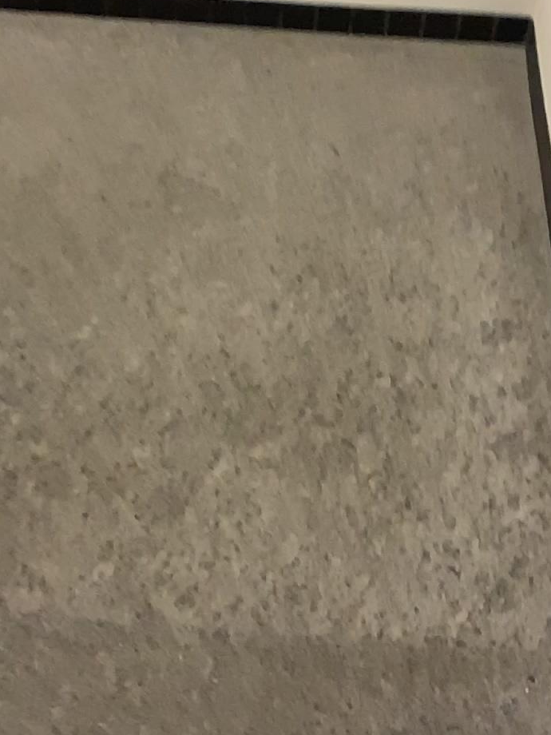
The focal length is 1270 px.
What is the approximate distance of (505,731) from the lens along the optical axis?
205cm

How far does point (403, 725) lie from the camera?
2.05m

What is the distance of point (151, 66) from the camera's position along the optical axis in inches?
133

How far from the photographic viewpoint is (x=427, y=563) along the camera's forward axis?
2.42 metres

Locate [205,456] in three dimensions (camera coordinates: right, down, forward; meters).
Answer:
(-0.14, 0.18, 2.58)

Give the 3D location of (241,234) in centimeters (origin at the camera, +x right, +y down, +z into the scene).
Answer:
(-8, -32, 300)

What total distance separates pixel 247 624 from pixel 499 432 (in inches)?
28.4

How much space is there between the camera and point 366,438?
2628mm

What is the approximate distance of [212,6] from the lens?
3471mm

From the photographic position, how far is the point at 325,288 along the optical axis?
2.89 m

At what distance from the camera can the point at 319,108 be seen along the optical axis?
330 cm

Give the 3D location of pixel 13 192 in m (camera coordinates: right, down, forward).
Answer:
(-0.64, -0.43, 3.06)

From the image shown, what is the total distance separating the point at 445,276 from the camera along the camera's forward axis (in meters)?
2.93
